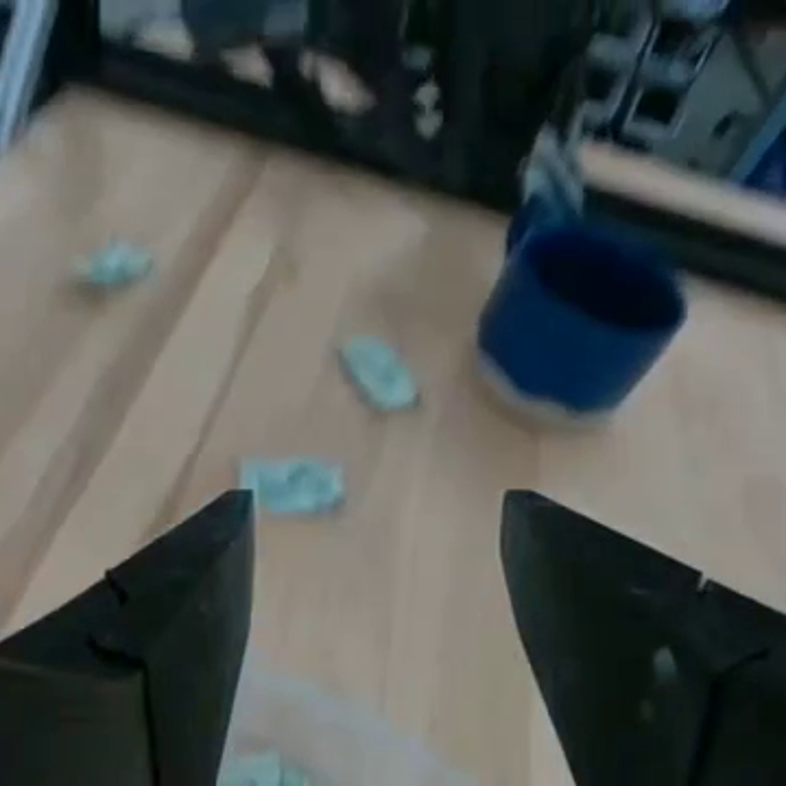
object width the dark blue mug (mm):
97
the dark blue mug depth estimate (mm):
397
